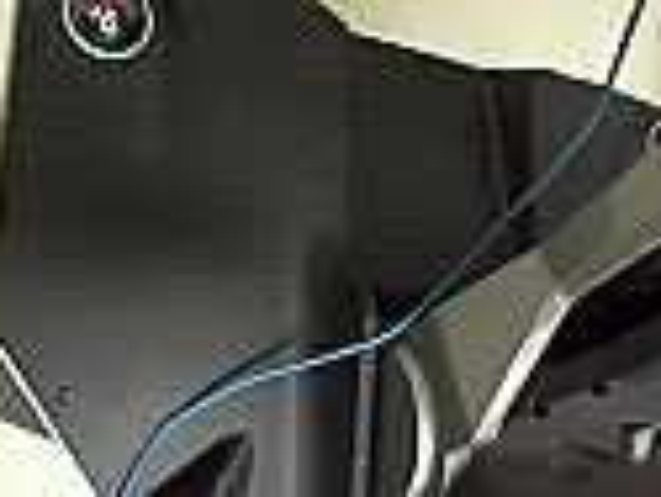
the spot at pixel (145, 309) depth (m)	0.306
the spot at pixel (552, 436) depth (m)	0.261
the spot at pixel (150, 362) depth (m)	0.303
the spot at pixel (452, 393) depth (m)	0.278
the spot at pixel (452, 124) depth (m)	0.479
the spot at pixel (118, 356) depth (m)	0.297
